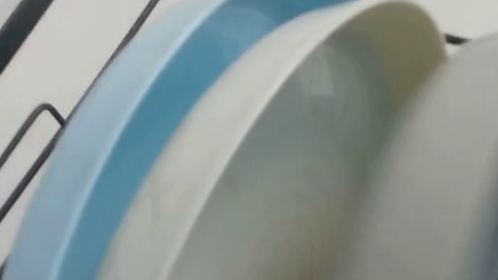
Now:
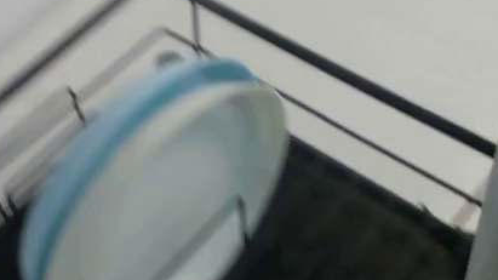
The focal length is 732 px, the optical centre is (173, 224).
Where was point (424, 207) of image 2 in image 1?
out of view
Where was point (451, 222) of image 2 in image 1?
out of view
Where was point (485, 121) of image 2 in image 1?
out of view
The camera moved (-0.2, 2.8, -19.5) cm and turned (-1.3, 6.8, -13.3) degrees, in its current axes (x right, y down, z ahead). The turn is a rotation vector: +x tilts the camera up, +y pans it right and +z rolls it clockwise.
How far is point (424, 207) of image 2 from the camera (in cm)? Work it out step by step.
Same point in image 1: out of view, so can't triangulate
Estimated depth ≈ 50.2 cm
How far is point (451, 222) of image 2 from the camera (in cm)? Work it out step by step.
Same point in image 1: out of view, so can't triangulate
Estimated depth ≈ 49.8 cm
